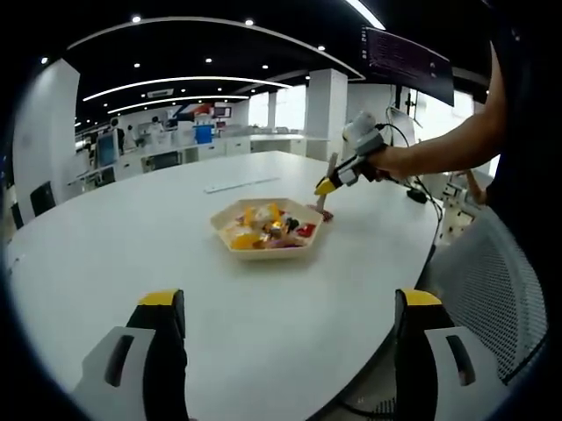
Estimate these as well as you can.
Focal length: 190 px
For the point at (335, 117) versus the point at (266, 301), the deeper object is the point at (335, 117).
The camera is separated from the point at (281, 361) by 0.148 m.
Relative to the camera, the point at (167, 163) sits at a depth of 2.664 m.
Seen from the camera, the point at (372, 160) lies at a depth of 0.332 m.
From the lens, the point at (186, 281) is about 0.238 m away.
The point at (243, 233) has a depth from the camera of 0.315 m.
